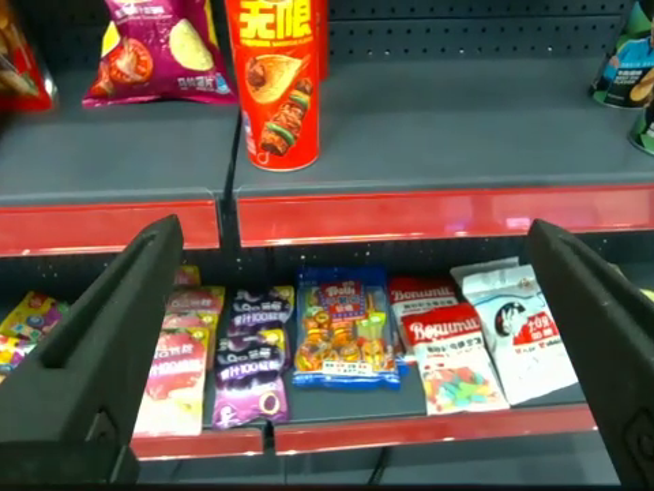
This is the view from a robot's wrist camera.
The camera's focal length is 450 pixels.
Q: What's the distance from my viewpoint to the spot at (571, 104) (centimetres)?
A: roughly 49.6 centimetres
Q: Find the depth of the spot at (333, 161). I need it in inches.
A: roughly 15.6 inches
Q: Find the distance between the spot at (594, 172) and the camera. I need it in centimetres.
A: roughly 38.2 centimetres
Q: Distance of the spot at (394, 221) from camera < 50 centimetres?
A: yes
